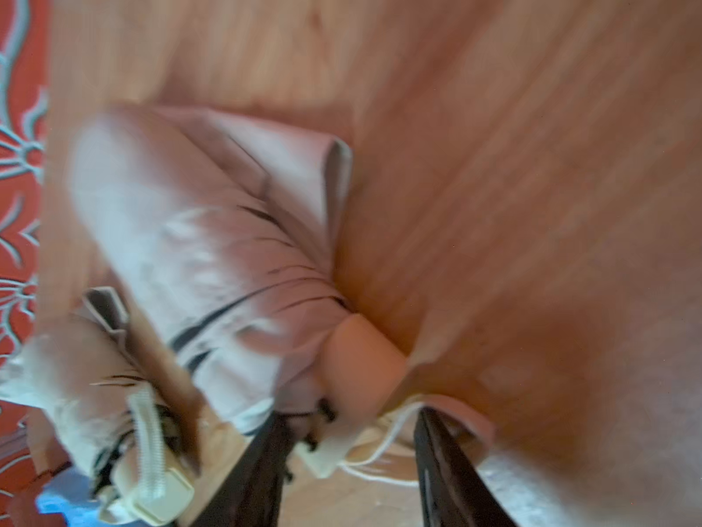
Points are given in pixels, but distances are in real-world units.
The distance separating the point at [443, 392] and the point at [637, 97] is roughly 3 inches.
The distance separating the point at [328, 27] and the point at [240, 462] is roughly 5 inches.
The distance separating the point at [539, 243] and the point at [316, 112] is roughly 3 inches.
